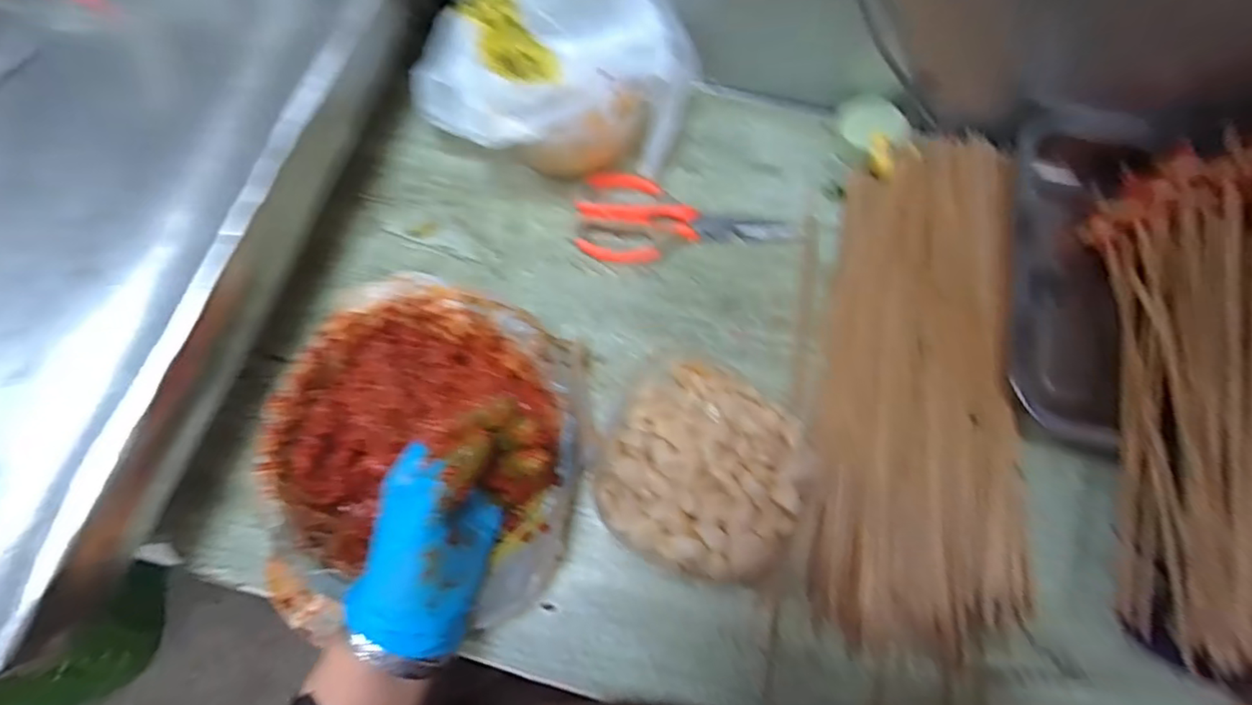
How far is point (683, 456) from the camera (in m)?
0.372
